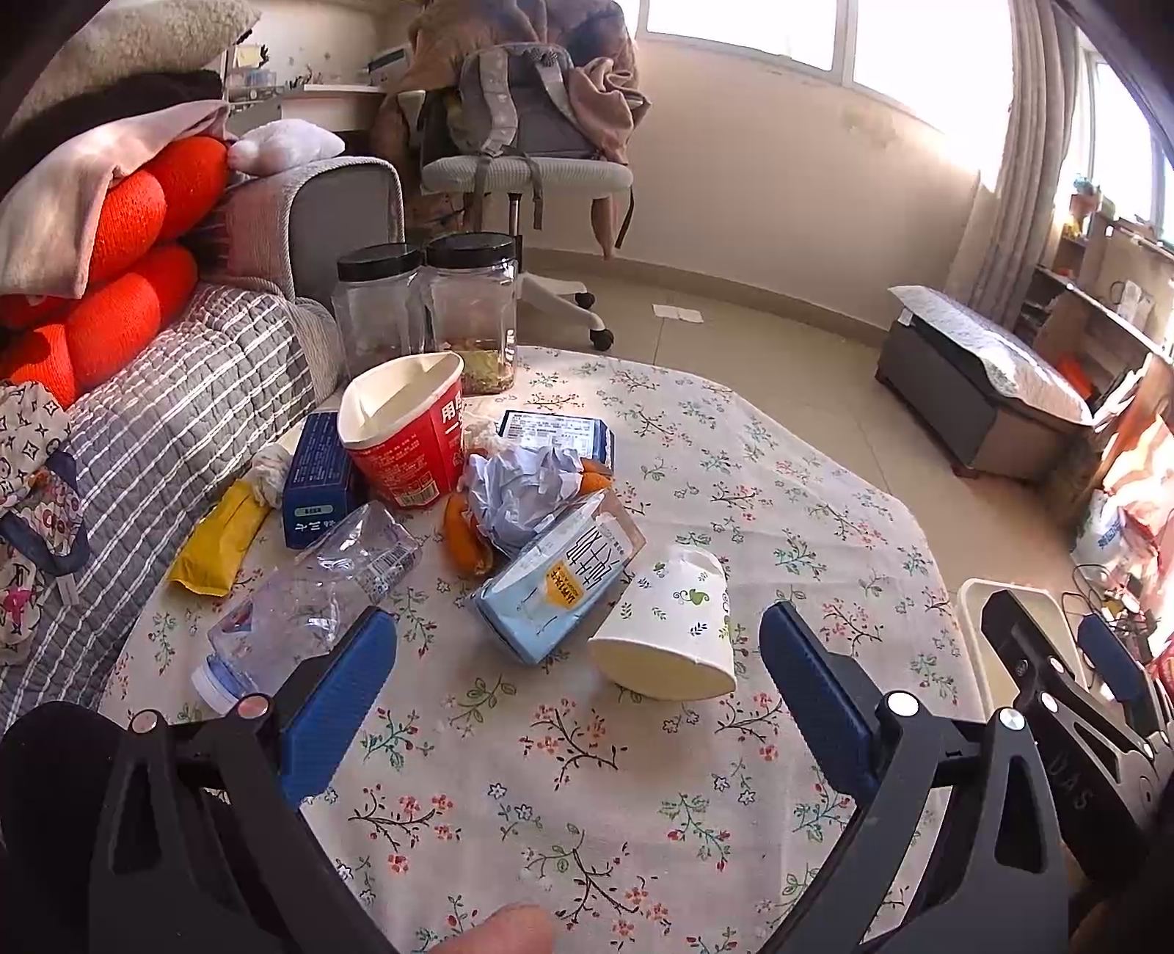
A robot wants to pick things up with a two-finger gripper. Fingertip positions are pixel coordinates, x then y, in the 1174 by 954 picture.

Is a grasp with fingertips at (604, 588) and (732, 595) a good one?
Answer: Yes

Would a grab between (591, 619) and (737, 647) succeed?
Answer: Yes

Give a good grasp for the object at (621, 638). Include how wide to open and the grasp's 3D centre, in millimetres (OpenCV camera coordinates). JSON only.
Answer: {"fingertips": [[605, 600], [741, 655]], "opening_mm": 90, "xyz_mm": [57, 85, 257]}

